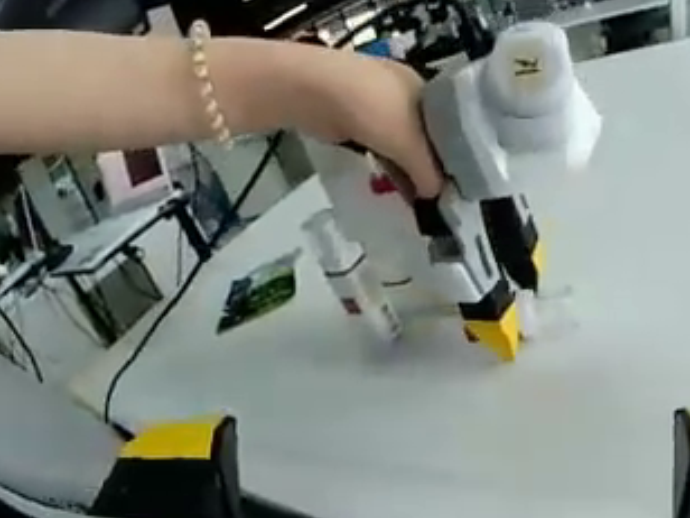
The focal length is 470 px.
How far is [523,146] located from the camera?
0.635 ft

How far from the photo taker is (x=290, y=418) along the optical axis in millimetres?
365

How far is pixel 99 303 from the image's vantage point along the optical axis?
182.2 centimetres

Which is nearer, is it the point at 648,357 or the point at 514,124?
the point at 514,124

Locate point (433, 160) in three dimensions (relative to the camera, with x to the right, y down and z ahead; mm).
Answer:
(43, -49, 228)

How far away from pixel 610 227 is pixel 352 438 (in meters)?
0.283

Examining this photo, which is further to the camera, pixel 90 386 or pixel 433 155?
pixel 90 386

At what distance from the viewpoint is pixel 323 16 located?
17.821 ft

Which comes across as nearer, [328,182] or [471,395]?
[471,395]

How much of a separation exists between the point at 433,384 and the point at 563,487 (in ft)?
0.434

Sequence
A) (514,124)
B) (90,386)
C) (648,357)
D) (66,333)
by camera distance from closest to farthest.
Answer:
(514,124) → (648,357) → (90,386) → (66,333)

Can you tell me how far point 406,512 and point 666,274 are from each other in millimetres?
242

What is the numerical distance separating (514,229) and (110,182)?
3.483ft

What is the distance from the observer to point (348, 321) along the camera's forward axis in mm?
456

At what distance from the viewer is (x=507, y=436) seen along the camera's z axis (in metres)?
0.249

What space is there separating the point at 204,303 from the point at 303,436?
403 mm

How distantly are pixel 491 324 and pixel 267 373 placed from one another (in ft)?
0.807

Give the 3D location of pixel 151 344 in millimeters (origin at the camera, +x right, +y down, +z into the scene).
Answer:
(-294, 129, 660)

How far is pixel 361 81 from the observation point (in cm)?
21.3

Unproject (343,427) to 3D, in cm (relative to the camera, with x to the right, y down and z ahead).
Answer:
(-0.5, 12.1, 32.8)

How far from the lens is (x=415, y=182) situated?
0.236 m

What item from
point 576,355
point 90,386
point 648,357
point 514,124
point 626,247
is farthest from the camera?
point 90,386

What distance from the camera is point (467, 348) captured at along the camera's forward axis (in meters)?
0.337
